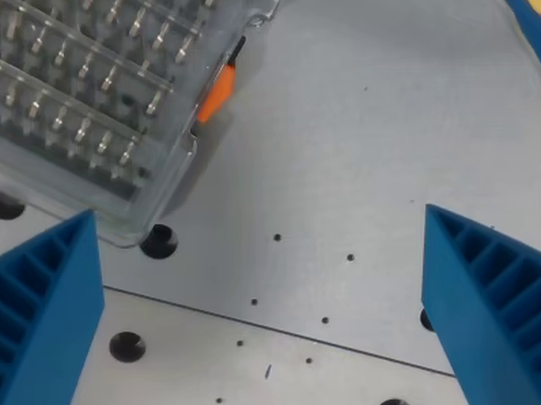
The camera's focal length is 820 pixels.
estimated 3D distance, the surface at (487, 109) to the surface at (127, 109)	15.3cm
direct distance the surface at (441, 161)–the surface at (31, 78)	17.7cm
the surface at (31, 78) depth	33.1cm
